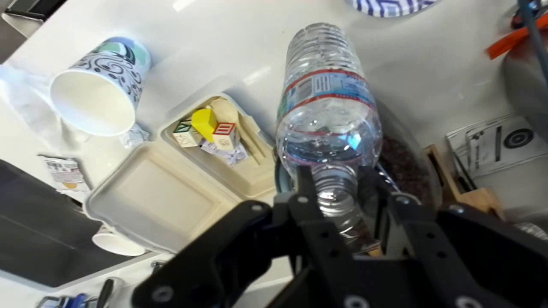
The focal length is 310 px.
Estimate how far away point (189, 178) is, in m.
0.572
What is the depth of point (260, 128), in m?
0.506
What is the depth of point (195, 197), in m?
0.598
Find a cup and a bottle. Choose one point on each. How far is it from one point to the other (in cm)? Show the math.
Cup: at (96, 89), depth ≈ 34.7 cm
Bottle: at (328, 131), depth ≈ 18.0 cm
Offset in the image plane ≈ 23.7 cm
Depth offset = 34.7 - 18.0 = 16.7 cm
Distance = √(offset in the image plane² + depth offset²) = √(23.7² + 16.7²) = 29.0 cm
